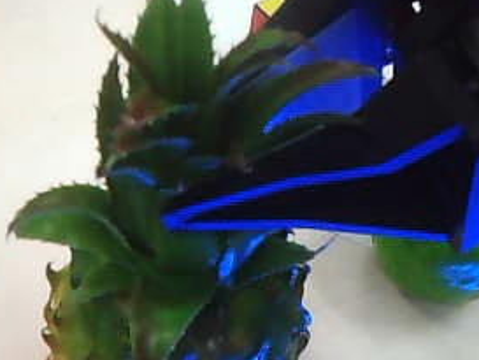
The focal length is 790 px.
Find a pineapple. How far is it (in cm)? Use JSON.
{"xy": [176, 331], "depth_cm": 22.2}
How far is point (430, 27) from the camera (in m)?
0.205
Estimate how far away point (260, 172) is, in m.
0.201
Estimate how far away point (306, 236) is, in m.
0.437
